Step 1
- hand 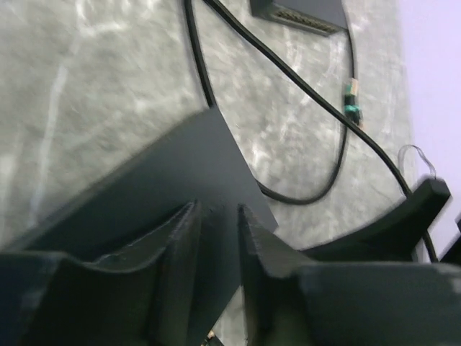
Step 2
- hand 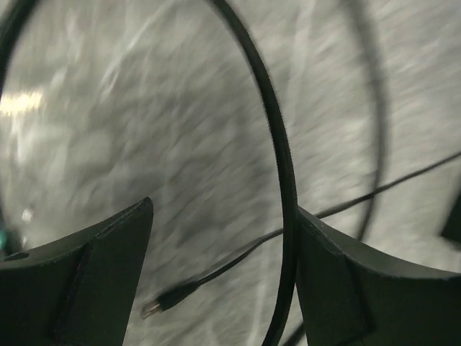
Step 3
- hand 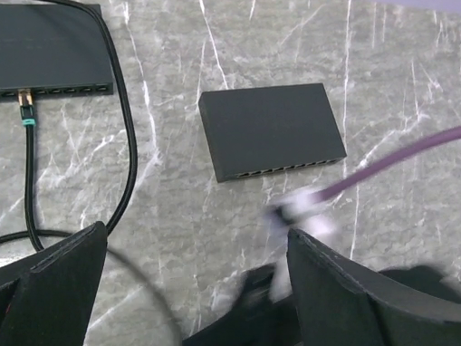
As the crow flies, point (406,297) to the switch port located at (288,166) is 32.4 centimeters.
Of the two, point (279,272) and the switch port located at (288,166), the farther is the switch port located at (288,166).
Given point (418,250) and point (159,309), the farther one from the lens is point (418,250).
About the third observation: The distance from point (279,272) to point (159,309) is 14.0 centimeters.
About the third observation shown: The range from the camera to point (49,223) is 32.8 centimeters.
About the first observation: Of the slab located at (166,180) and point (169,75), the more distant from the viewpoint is point (169,75).
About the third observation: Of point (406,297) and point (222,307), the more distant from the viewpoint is point (222,307).
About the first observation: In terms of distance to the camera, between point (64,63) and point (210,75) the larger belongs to point (210,75).
